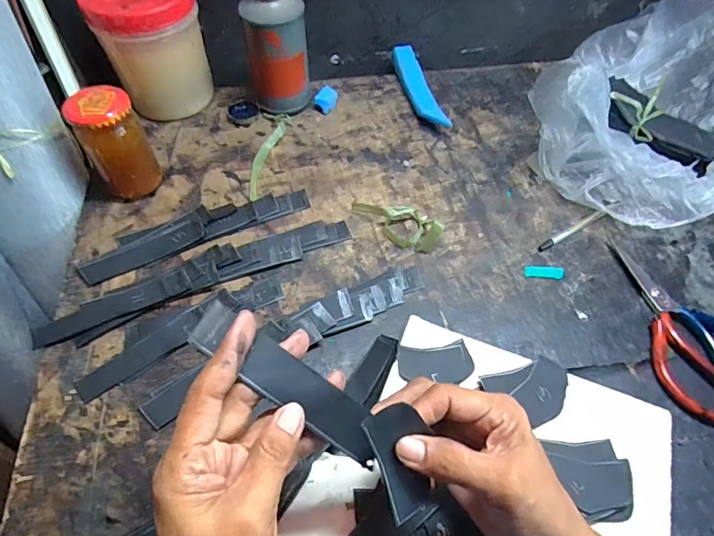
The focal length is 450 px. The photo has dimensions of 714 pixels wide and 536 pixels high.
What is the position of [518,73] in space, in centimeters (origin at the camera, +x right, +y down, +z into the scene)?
(23.9, -28.7, 66.2)

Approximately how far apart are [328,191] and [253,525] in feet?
1.258

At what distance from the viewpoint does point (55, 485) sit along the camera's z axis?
34.1 cm

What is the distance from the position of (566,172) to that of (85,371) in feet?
1.794

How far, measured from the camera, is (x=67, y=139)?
48.0 cm

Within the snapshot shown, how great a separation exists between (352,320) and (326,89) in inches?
13.33

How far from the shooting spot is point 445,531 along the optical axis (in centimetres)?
30.5

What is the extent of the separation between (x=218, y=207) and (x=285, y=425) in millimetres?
331

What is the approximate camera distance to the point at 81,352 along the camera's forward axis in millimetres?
403

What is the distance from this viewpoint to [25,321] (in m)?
0.503

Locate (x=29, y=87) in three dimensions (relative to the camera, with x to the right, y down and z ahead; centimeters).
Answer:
(-31.3, -17.2, 43.0)

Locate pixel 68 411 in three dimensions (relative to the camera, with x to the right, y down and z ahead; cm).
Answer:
(-24.0, 11.9, 37.3)

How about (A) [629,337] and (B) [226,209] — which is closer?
(A) [629,337]

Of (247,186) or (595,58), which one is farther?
(595,58)

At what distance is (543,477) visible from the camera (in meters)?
0.245

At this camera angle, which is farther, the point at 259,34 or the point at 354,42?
the point at 354,42

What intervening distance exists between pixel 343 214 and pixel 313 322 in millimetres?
144

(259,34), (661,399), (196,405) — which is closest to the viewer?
(196,405)

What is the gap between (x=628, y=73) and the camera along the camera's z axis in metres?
0.613

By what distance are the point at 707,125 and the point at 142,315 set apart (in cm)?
68.0

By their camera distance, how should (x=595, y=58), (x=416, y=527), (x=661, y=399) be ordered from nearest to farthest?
(x=416, y=527) → (x=661, y=399) → (x=595, y=58)

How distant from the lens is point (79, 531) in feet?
1.067

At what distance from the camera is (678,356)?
0.410 m
